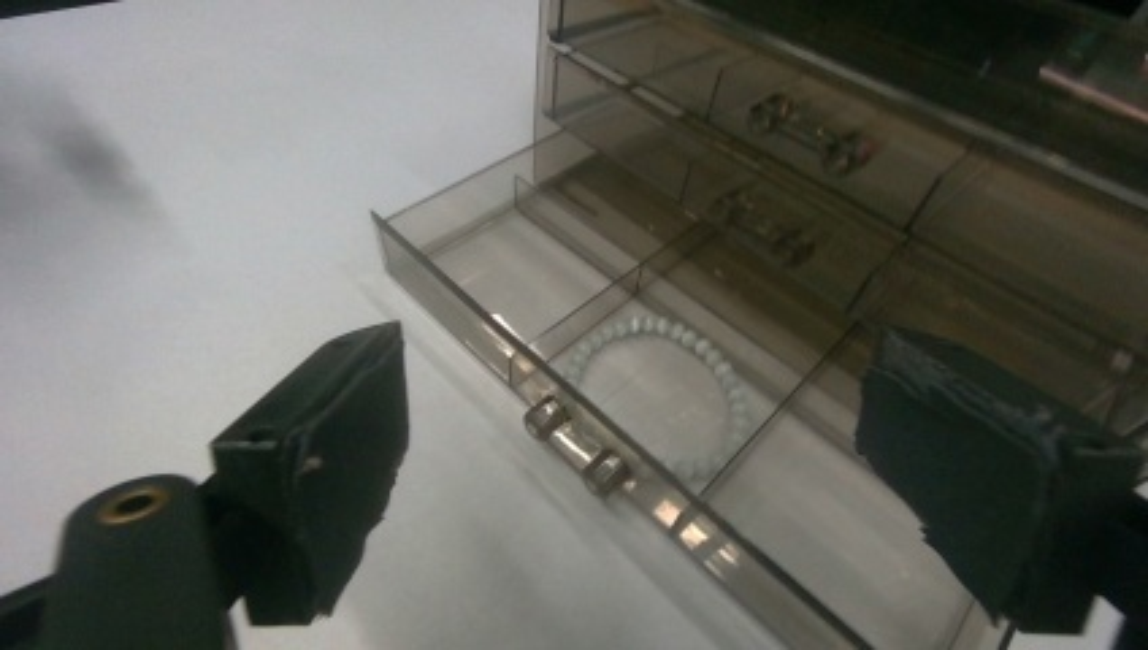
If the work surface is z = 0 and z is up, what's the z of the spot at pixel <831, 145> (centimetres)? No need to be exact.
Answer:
9 centimeters
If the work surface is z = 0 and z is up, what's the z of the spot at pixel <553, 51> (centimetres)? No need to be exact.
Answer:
7 centimeters
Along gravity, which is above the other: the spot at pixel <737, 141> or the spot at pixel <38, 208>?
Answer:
the spot at pixel <737, 141>
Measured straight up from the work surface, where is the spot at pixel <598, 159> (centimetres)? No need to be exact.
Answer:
3 centimeters
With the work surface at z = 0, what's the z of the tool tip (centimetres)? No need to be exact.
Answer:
8 centimeters
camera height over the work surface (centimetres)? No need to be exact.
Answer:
17 centimeters
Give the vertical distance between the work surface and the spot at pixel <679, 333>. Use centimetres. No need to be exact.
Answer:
0 centimeters
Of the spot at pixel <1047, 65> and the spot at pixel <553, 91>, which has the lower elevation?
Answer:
the spot at pixel <553, 91>
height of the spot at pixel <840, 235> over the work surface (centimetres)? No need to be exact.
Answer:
6 centimeters
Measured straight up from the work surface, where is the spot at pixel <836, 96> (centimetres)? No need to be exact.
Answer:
10 centimeters
